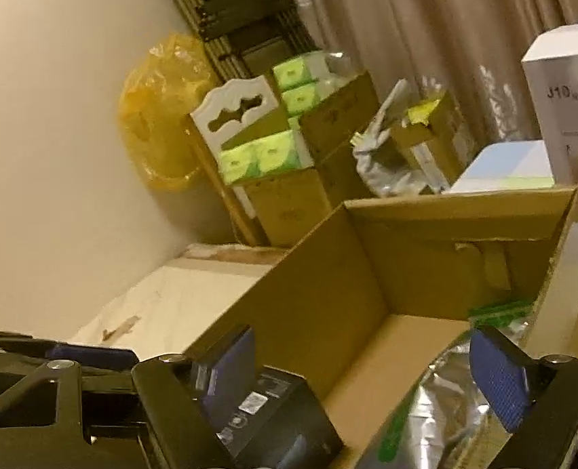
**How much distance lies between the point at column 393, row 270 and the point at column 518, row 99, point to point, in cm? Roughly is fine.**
133 cm

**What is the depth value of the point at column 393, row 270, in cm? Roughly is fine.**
45 cm

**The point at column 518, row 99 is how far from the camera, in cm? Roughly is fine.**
151 cm

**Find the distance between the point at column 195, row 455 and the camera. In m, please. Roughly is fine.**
0.07 m

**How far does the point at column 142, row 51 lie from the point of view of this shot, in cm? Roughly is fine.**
164 cm

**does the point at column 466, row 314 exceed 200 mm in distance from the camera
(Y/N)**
Y

